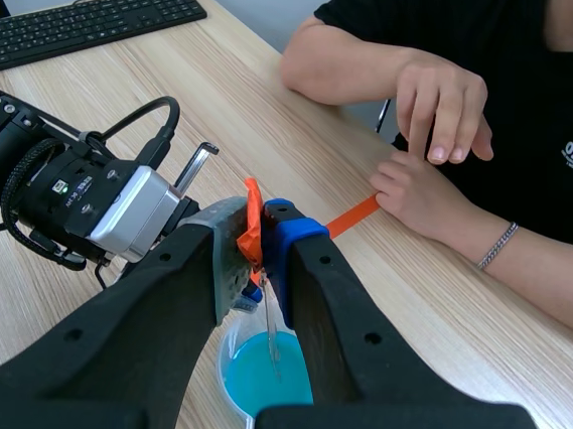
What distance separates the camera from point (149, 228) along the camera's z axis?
200mm

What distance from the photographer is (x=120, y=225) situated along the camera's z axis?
189mm

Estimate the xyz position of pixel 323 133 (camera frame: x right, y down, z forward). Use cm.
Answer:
(5.4, -11.8, 57.1)

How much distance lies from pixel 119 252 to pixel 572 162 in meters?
0.511

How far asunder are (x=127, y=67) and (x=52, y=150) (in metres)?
0.426

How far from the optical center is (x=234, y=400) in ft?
1.116

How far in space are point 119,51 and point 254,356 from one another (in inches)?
21.62

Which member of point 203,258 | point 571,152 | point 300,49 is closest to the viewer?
point 203,258

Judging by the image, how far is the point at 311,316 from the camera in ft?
0.284

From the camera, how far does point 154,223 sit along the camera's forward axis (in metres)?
0.201

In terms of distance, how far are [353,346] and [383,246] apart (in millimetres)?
416

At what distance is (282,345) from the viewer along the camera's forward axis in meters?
0.370

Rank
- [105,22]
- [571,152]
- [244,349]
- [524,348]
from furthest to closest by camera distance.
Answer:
[105,22], [571,152], [524,348], [244,349]

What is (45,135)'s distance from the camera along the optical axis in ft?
0.863

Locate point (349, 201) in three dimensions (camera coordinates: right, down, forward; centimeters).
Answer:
(8.1, -1.6, 50.3)

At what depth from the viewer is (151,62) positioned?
0.637 meters

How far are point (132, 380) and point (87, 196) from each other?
0.157 m

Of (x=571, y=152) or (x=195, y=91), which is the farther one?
(x=195, y=91)

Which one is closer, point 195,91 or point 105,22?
point 195,91

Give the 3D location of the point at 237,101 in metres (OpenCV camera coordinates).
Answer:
(-0.075, -0.173, 0.598)

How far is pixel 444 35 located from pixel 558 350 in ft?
1.253

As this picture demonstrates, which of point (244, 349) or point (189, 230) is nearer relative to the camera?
point (189, 230)

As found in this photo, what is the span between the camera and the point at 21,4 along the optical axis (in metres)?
0.885
